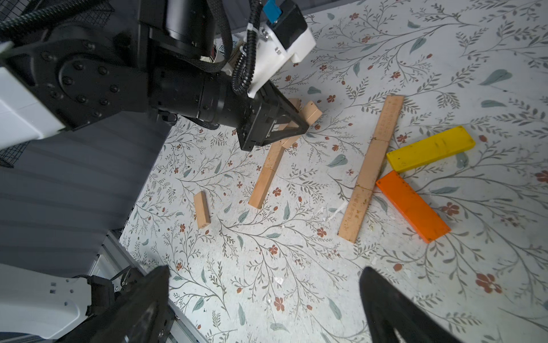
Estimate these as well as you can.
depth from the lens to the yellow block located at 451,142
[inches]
9.9 inches or so.
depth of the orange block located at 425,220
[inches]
9.4 inches or so.
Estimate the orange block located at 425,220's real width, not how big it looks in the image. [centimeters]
roughly 3.1 centimeters
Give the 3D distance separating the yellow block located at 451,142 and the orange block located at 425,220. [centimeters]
approx 10.5 centimeters
